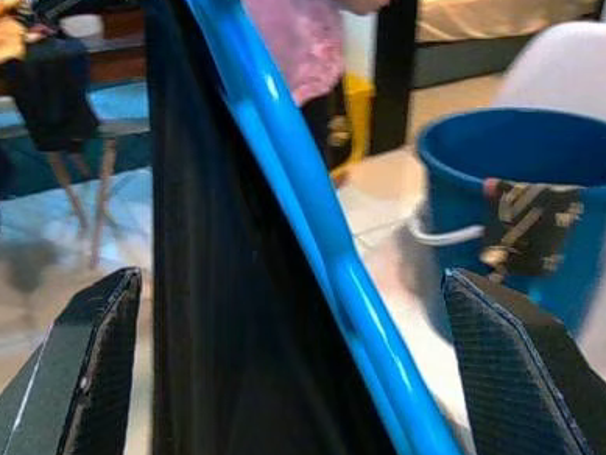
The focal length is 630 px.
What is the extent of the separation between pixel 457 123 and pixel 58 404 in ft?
2.829

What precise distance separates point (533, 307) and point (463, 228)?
0.684m

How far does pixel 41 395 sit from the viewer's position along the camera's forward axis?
76 mm

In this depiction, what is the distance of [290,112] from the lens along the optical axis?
0.116 meters

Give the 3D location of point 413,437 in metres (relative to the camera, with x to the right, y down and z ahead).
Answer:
(0.018, 0.034, 0.105)

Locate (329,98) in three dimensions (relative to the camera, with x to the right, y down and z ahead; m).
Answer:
(0.038, -0.194, 0.944)

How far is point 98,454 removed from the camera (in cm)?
7.9

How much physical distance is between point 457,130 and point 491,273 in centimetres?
24.4

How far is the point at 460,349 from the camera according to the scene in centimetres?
10.9

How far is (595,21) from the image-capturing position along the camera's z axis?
3.466 ft

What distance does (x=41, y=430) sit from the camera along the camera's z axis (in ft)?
0.233

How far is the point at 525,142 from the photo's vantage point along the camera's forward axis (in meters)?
0.885

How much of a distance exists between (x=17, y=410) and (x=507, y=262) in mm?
674

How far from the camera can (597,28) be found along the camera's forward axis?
87.8 centimetres

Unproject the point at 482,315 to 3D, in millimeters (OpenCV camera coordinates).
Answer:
(27, 13, 99)

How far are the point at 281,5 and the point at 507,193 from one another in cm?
42.5

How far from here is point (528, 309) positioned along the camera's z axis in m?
0.096
